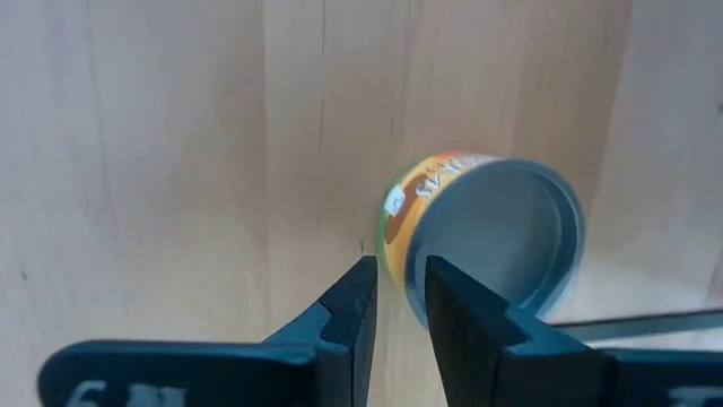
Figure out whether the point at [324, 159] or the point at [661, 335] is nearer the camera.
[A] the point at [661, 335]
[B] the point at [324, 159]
B
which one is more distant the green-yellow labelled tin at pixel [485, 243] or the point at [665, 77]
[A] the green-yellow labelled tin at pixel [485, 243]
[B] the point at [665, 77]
B
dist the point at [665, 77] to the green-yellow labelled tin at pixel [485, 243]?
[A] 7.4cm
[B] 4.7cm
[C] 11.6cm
C
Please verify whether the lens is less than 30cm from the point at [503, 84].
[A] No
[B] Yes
B
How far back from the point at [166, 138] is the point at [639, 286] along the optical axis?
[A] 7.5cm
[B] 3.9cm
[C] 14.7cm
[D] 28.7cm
A
